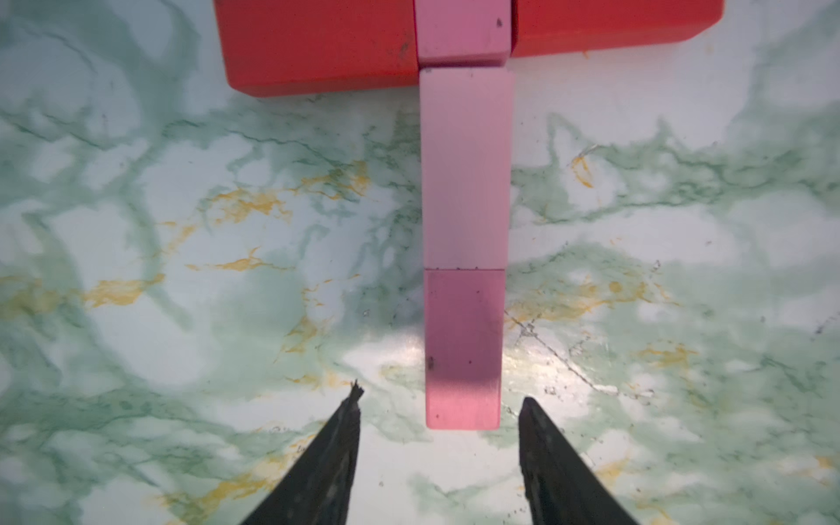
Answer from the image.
TCP to the pale pink block at pixel (463, 169) along tool axis:
3.4 cm
jaw alignment to the pale pink block at pixel (463, 169):
right: 0.9 cm, up: 6.6 cm
gripper translation to the pink rectangular block at pixel (460, 31):
right: 0.8 cm, up: 10.2 cm, forward: 4.4 cm
side shift to align with the deeper pink block at pixel (463, 346):
right: 1.0 cm
Aim at the deeper pink block at pixel (463, 346) image vertical direction:
up
gripper advance to level with the deeper pink block at pixel (463, 346):
1.7 cm
